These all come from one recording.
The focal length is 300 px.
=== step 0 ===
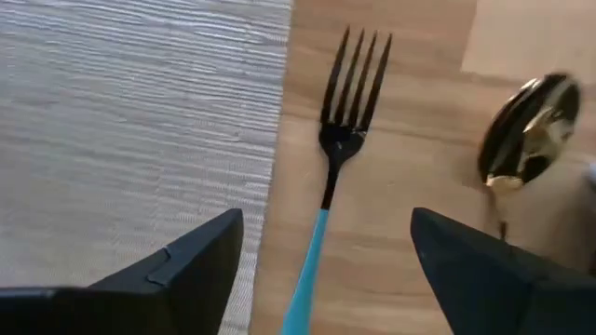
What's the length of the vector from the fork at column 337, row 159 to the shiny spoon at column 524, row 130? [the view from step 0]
about 8.1 centimeters
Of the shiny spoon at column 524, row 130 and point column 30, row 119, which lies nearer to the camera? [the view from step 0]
the shiny spoon at column 524, row 130
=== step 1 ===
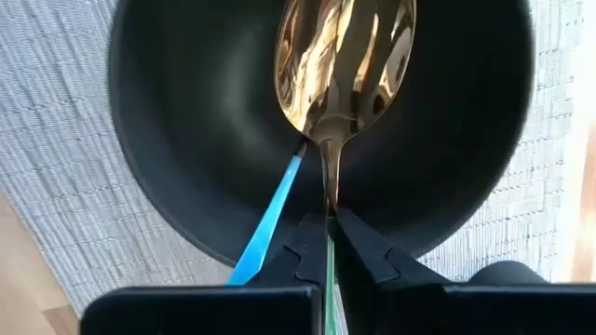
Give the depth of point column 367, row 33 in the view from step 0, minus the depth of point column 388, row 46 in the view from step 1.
2.4 centimeters
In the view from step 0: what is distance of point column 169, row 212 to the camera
about 15.2 centimeters
